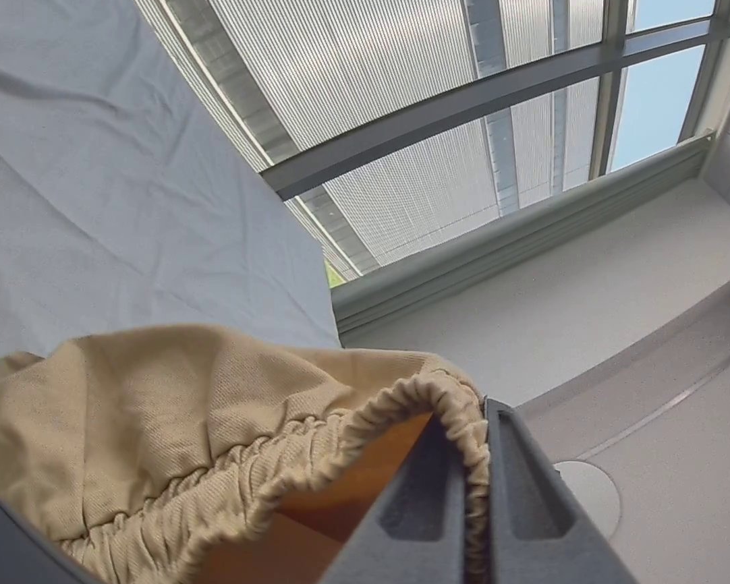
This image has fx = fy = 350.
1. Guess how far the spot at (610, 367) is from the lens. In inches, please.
71.3 in
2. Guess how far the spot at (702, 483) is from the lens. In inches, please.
60.1 in
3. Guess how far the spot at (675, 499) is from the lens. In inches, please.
62.5 in
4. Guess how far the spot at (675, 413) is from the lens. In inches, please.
70.9 in
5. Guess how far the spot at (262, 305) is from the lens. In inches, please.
38.4 in
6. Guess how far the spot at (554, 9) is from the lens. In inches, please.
37.7 in
